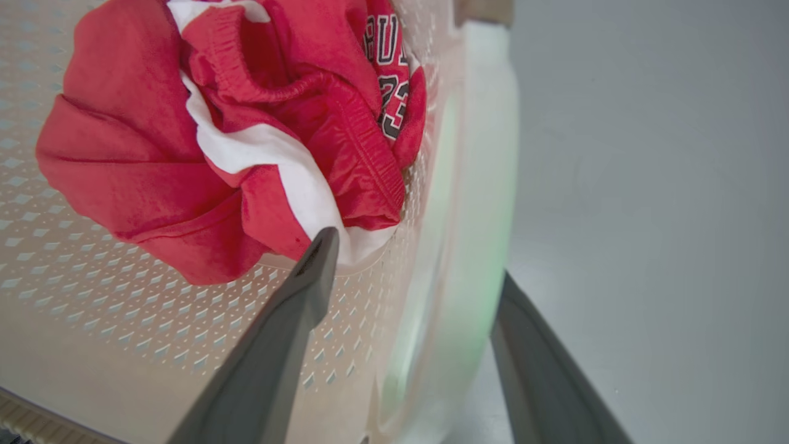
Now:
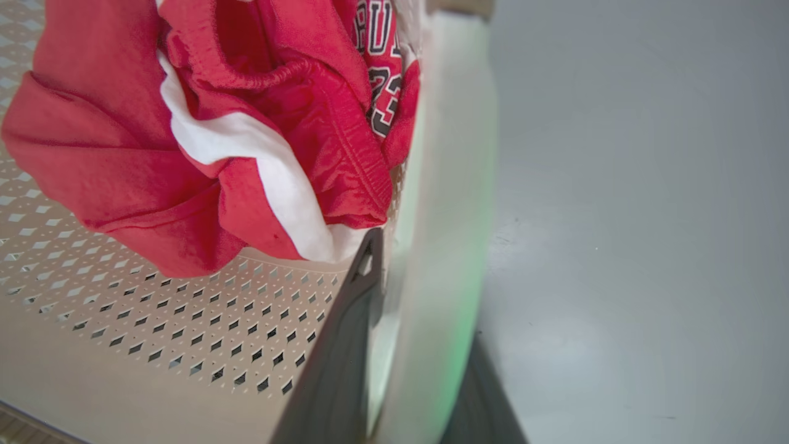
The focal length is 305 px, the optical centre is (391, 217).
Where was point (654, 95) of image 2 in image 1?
[588, 182]
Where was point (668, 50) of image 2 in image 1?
[594, 146]
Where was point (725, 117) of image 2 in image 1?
[652, 198]
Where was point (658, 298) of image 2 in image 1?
[621, 362]
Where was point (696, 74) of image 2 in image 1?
[621, 164]
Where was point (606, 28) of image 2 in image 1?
[541, 130]
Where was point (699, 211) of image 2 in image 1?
[644, 280]
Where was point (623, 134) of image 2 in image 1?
[566, 214]
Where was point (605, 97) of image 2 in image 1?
[547, 184]
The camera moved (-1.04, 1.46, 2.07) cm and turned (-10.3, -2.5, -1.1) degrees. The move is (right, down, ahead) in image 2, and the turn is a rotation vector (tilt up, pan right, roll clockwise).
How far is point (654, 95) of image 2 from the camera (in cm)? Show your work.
Same point in image 1: (588, 182)
Lens distortion: too large to triangulate
Depth by eye: about 17.9 cm
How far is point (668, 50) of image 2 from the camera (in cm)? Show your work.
Same point in image 1: (594, 146)
Lens distortion: too large to triangulate
Depth by eye: about 16.8 cm
